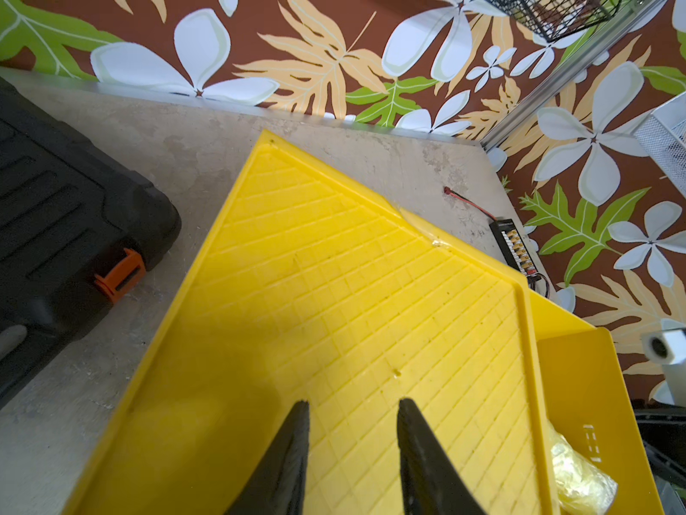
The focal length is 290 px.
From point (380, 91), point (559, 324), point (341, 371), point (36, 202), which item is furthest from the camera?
point (380, 91)

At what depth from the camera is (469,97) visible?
619 mm

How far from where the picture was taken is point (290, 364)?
0.12 metres

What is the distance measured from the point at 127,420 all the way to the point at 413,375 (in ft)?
0.36

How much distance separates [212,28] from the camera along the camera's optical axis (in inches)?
14.34

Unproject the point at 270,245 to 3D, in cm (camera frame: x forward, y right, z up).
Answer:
(13.0, -3.2, 0.5)

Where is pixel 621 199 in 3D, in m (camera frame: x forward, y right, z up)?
(0.578, 0.592, 0.116)

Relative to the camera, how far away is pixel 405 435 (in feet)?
0.27

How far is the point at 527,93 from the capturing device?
2.192ft

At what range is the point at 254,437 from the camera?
101 millimetres

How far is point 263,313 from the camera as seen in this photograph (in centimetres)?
11.8

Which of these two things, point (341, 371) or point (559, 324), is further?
point (559, 324)

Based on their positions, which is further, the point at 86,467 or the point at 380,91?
the point at 380,91

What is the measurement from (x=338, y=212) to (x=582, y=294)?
77.3 cm

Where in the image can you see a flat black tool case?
(16, 200)

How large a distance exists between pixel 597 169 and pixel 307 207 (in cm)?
75.9

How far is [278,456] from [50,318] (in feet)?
0.76

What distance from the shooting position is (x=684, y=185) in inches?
17.38
